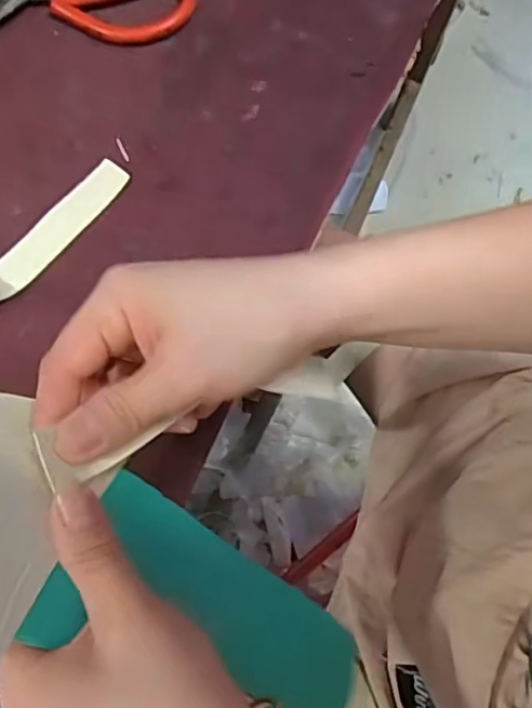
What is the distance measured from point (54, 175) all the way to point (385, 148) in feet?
2.66

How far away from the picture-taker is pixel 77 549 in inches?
8.65

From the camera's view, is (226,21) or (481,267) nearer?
(481,267)

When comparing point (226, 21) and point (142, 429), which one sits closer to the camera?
point (142, 429)

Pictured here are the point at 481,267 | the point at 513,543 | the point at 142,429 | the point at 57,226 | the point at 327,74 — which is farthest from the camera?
the point at 327,74

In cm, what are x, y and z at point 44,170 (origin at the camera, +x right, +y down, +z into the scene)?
(-14.7, -12.1, 41.3)

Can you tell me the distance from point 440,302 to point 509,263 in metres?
0.03

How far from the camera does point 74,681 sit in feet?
0.64

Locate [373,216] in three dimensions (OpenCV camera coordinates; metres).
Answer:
(0.202, -0.257, 1.218)

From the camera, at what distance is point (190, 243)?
0.41m

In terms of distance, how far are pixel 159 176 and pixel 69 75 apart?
0.10 meters

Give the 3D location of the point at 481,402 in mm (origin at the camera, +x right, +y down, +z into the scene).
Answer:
(156, 37, 462)

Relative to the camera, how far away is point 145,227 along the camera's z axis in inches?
16.20

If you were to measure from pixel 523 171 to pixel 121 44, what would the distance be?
1.04 meters

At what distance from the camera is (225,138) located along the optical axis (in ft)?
1.45

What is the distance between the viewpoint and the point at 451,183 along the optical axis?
4.145ft

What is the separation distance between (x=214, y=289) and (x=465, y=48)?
135.8cm

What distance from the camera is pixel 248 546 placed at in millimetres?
849

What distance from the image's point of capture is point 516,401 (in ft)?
1.47

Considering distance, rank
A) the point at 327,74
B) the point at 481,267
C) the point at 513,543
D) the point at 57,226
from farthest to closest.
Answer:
the point at 327,74 > the point at 57,226 > the point at 513,543 > the point at 481,267

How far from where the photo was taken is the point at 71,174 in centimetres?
41.4

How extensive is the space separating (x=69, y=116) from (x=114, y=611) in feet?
1.14

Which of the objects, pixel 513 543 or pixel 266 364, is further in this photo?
pixel 513 543
